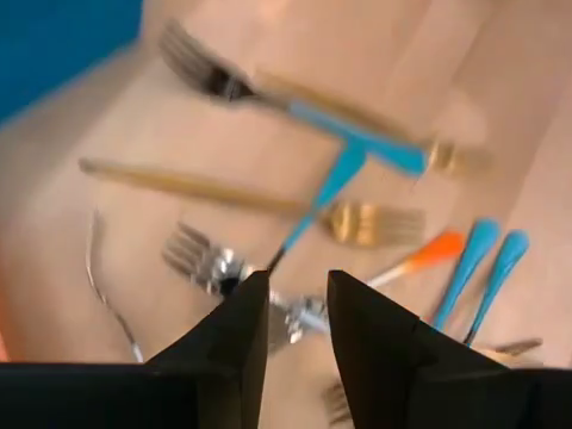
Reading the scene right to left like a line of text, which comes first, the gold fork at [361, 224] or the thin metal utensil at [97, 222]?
The gold fork.
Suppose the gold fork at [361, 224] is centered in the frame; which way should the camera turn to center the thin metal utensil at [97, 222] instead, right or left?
Left.
